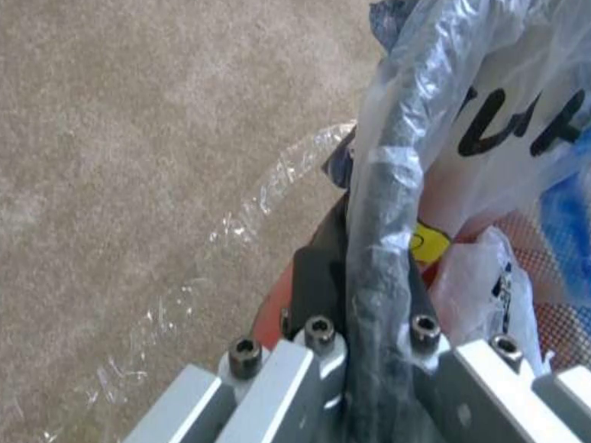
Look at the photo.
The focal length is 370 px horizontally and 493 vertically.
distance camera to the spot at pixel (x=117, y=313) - 41.3 cm
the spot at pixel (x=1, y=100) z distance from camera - 46.7 cm
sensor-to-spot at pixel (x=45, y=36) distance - 51.8 cm
